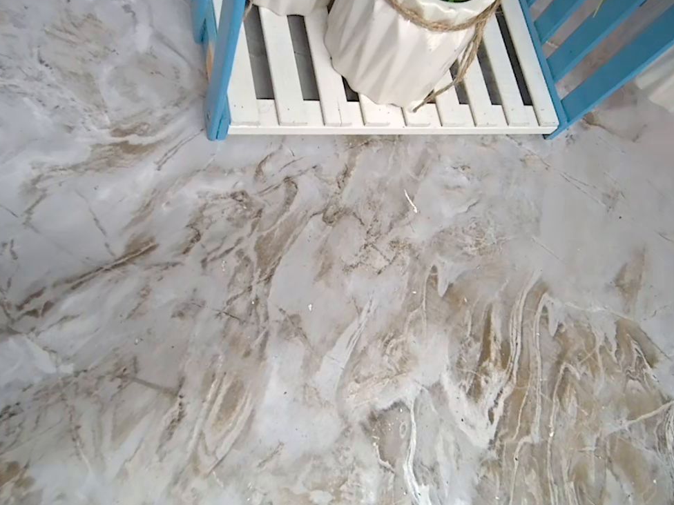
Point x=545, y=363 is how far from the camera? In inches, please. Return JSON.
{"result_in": 13.3}
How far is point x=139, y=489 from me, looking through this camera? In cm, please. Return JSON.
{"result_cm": 22.5}
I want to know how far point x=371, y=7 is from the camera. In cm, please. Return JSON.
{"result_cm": 29.1}
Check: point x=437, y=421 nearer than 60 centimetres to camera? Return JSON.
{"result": true}
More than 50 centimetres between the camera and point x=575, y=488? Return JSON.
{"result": false}
